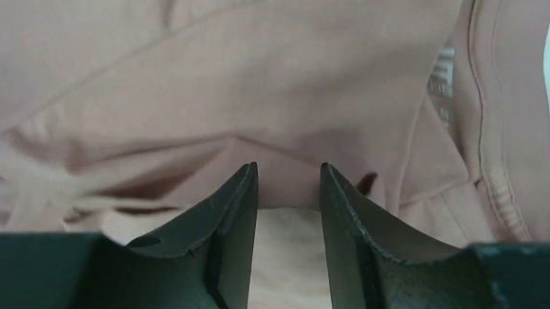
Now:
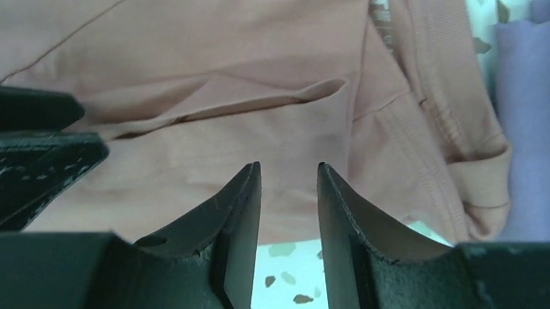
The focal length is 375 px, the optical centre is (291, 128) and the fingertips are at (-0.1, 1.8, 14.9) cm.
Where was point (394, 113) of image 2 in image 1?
[447, 201]
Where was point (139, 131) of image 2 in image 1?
[141, 208]
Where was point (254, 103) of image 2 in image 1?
[277, 176]
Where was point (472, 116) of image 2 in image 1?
[538, 205]
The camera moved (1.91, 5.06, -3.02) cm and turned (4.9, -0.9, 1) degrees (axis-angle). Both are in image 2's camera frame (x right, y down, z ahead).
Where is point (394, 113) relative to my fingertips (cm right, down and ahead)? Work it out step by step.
Match in image 1: (447, 201)
Lens distortion: small
Corrected for the turn = (447, 201) rotated by (-4.9, 0.9, -1) degrees = (459, 233)
Shift in y = 233 - 113 = 120 px
Pixels from centre = 233 - 128 = 105 px
Depth = (focal length * move down - pixels from centre * move ahead) / shift = (375 * 5.06 - 105 * (-3.02)) / 120 = (1897.5 - (-317.1)) / 120 = 2214.6 / 120 = 18.5 cm
Right of the camera = (x - centre x) * depth / focal length = (394 - 291) * 18.5 / 375 = 5.1 cm
Down from the camera = (y - centre y) * depth / focal length = (113 - 128) * 18.5 / 375 = -0.7 cm
From the fingertips = (right, down, depth) - fingertips = (5.1, -0.7, 18.5) - (-0.1, 1.8, 14.9) = (5.2, -2.5, 3.6) cm
Between the fingers? no
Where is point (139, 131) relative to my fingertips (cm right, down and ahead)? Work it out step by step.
Match in image 1: (141, 208)
Lens distortion: small
Corrected for the turn = (141, 208) rotated by (-4.9, 0.9, -1) degrees = (146, 244)
Shift in y = 244 - 131 = 113 px
Pixels from centre = 244 - 128 = 116 px
Depth = (focal length * move down - pixels from centre * move ahead) / shift = (375 * 5.06 - 116 * (-3.02)) / 113 = (1897.5 - (-350.32)) / 113 = 2247.82 / 113 = 19.9 cm
Right of the camera = (x - centre x) * depth / focal length = (139 - 291) * 19.9 / 375 = -8.1 cm
Down from the camera = (y - centre y) * depth / focal length = (131 - 128) * 19.9 / 375 = 0.2 cm
From the fingertips = (right, down, depth) - fingertips = (-8.1, 0.2, 19.9) - (-0.1, 1.8, 14.9) = (-8.0, -1.6, 5.0) cm
Between the fingers? no
